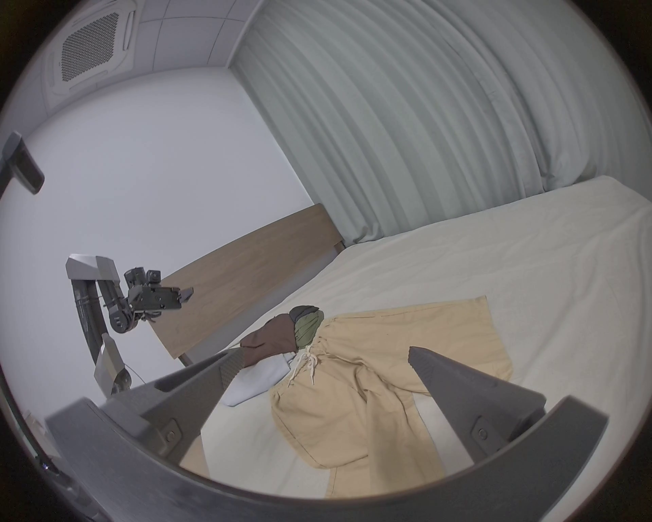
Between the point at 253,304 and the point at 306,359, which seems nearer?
the point at 306,359

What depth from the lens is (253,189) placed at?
1.234 meters

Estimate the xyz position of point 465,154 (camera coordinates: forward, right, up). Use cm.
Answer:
(71.3, 77.3, 59.4)

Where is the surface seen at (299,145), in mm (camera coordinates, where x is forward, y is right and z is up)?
(1313, -218, 977)

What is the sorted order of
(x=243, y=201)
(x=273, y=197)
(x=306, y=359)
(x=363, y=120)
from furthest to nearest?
(x=273, y=197), (x=243, y=201), (x=363, y=120), (x=306, y=359)

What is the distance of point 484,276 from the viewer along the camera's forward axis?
38.1 cm

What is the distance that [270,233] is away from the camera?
120.8 cm

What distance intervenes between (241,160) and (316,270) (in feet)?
3.484

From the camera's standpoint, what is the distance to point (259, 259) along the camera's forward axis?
111.6 cm

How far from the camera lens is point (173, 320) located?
73.2 cm

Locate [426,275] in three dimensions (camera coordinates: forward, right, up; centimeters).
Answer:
(56.1, 35.2, -4.5)

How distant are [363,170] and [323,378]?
1.258 meters

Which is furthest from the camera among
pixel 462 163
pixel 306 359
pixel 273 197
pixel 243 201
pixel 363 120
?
pixel 273 197

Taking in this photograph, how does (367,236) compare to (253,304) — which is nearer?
(253,304)

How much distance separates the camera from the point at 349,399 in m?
0.287

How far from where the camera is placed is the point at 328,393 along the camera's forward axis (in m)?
0.327

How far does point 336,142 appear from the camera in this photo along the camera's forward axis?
115.1 centimetres

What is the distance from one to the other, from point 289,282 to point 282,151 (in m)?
1.201

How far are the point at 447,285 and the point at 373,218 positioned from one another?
0.976m

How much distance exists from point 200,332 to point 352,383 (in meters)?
0.899

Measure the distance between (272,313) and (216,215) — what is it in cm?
74.2

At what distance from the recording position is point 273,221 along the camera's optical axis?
51.17 inches

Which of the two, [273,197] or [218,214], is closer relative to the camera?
[218,214]
